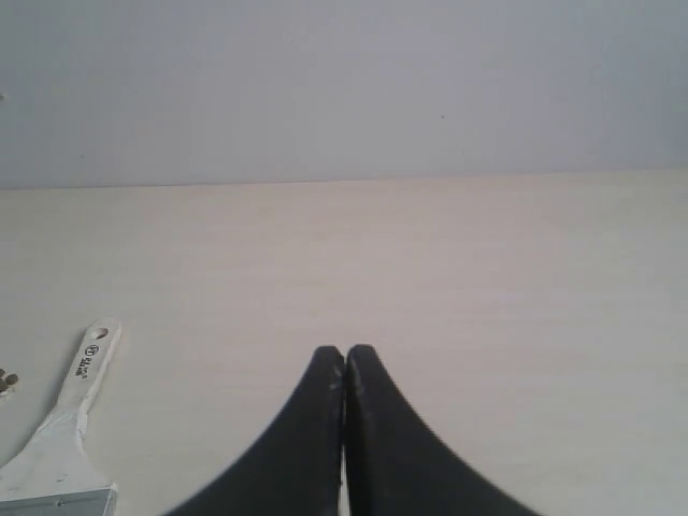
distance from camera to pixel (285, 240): 56.5 centimetres.
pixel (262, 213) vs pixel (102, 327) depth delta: 17.4 centimetres.
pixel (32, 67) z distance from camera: 63.0 centimetres.
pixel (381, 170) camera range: 68.1 centimetres.
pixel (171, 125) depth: 65.9 centimetres.
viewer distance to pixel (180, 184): 70.2 centimetres.
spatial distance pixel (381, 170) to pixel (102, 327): 37.9 centimetres.
